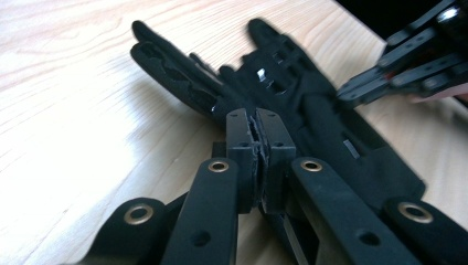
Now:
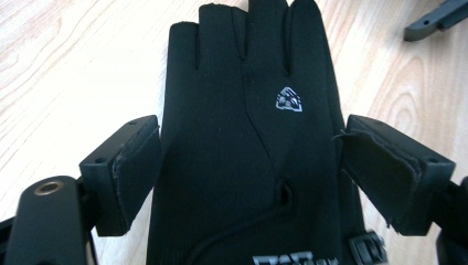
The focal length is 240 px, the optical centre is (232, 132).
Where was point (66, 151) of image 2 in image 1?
[97, 119]
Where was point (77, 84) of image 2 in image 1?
[121, 70]
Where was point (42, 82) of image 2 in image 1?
[92, 58]
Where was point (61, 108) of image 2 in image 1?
[102, 84]
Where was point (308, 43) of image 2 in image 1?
[309, 100]
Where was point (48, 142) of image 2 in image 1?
[83, 106]
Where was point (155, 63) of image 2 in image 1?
hidden
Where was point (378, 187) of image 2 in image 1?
on the gripper
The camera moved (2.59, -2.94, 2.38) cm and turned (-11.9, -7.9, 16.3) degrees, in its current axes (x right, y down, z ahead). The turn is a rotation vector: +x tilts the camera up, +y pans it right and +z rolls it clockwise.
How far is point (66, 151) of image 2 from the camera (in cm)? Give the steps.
Match in image 1: (97, 119)
Lens distortion: small
Without the rotation = (97, 119) rotated by (11.9, 7.9, -16.3) degrees = (130, 104)
Disparity in x = 130 - 66 = 64 px
Pixels from centre = 130 - 232 = -102 px
Depth = (focal length * move right - pixels from centre * move ahead) / disparity = (240 * 2.59 - (-102) * 2.38) / 64 = (621.6 - (-242.76)) / 64 = 864.36 / 64 = 13.5 cm
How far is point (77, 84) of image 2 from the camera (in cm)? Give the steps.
Match in image 1: (121, 70)
Lens distortion: small
Without the rotation = (121, 70) rotated by (11.9, 7.9, -16.3) degrees = (133, 50)
Disparity in x = 133 - 77 = 56 px
Pixels from centre = 133 - 232 = -99 px
Depth = (focal length * move right - pixels from centre * move ahead) / disparity = (240 * 2.59 - (-99) * 2.38) / 56 = (621.6 - (-235.62)) / 56 = 857.22 / 56 = 15.3 cm
